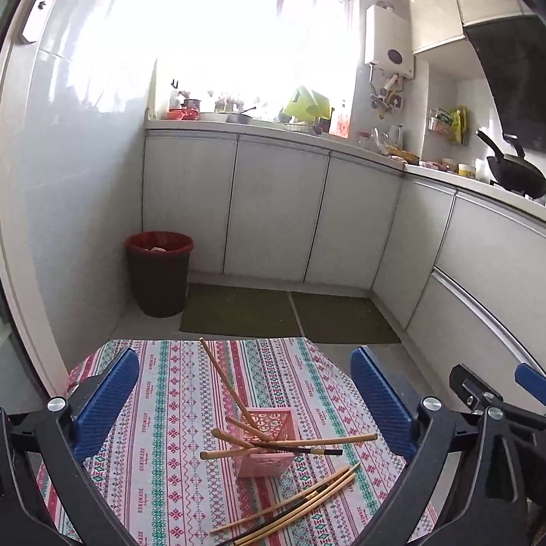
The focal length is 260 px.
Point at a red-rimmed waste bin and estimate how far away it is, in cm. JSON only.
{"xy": [159, 271], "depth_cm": 93.3}
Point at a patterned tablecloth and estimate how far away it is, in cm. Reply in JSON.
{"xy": [170, 407], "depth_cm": 40.1}
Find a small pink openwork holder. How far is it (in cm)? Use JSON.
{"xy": [265, 465], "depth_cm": 27.8}
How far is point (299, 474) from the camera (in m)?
0.31
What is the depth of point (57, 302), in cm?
51.6
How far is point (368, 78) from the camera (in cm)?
120.7
